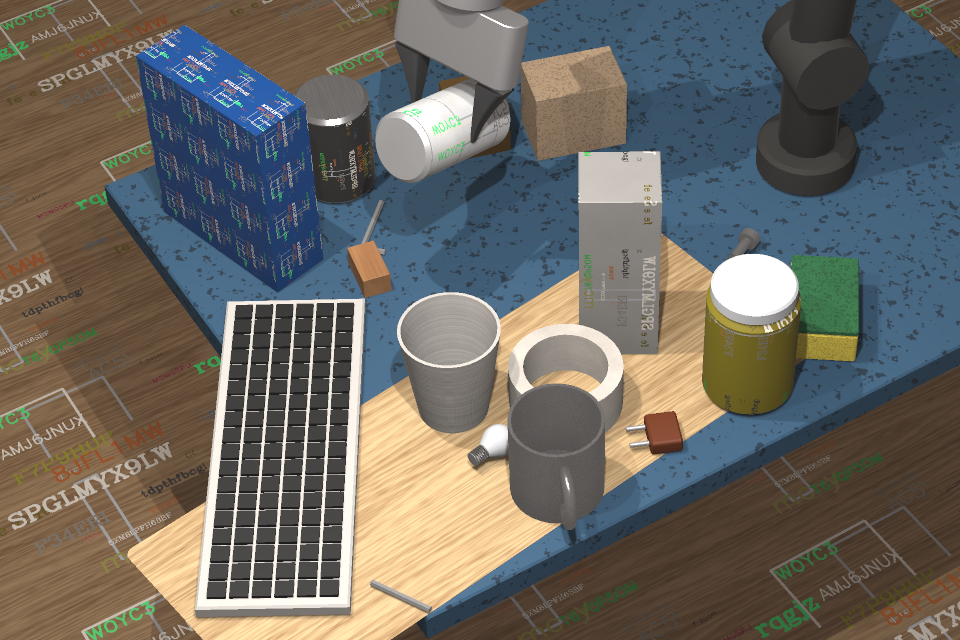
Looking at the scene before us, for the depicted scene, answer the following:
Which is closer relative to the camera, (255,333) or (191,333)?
(255,333)

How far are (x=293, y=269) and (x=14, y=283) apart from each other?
101.7cm

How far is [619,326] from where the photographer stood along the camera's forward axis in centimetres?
214.8

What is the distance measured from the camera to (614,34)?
2.491 meters

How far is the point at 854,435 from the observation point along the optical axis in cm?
292.8

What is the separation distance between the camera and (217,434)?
2.107m

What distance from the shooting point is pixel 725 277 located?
2056mm

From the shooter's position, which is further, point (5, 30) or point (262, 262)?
point (5, 30)

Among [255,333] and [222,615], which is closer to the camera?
[222,615]

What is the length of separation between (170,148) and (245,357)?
0.733 ft

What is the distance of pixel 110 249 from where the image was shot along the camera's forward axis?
319.8cm

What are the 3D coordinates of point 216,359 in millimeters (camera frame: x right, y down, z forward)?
(-341, 51, 3052)

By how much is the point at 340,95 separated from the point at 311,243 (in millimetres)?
148

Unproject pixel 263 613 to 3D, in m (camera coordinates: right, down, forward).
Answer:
(-0.182, 0.246, 1.980)

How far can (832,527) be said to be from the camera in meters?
2.830

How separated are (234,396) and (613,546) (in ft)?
2.665

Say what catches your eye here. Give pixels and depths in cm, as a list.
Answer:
- jar (751, 334): 203.7 cm
- sponge (827, 307): 215.3 cm

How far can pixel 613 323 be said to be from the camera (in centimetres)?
214.5
